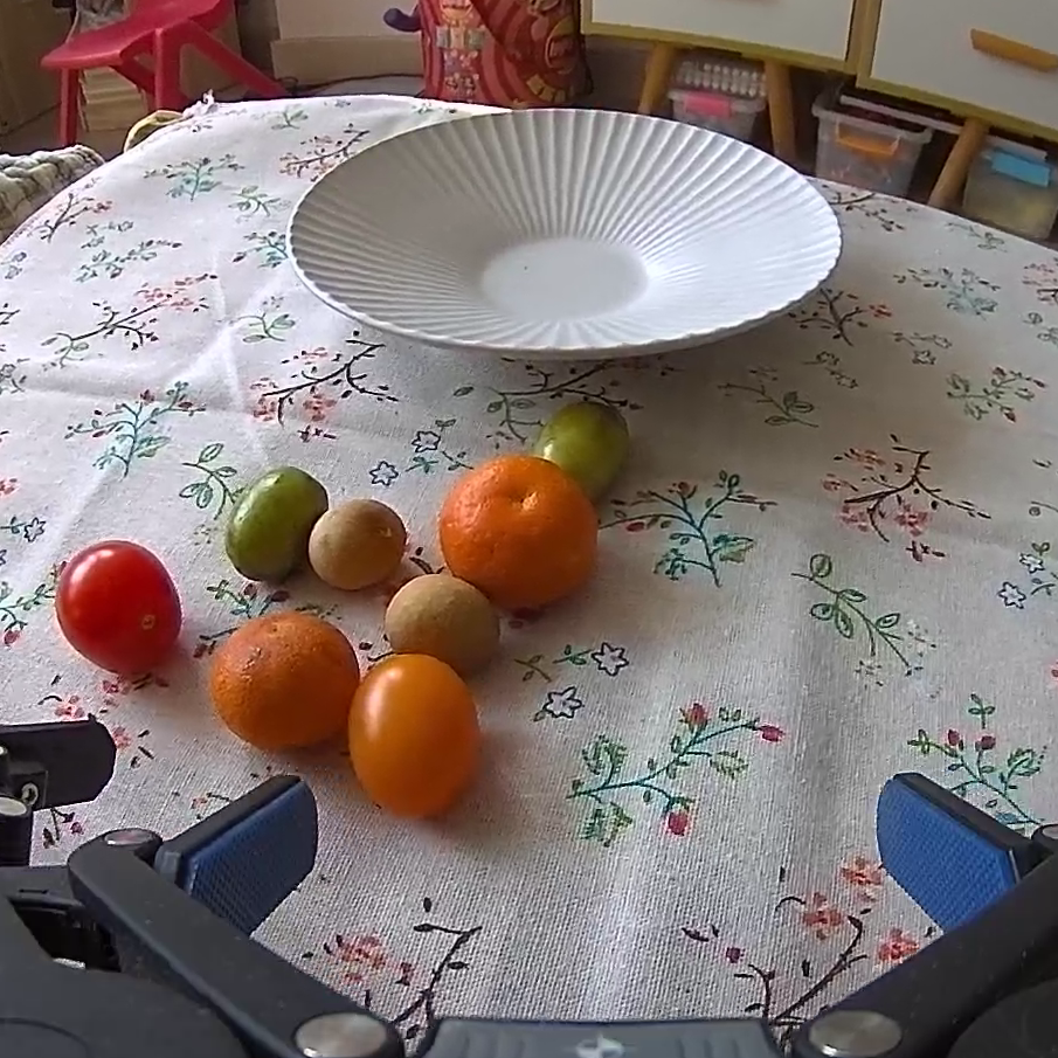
Question: Does nudging the orange tomato at pixel (412, 711) toward the left edge of the picture mean closing in on the red tomato at pixel (119, 604) sideways?
Answer: yes

Question: Which side of the red tomato at pixel (119, 604) needs a block so the orange tomato at pixel (412, 711) can't slide sideways into it, right or left, from the camera's view?
Answer: right

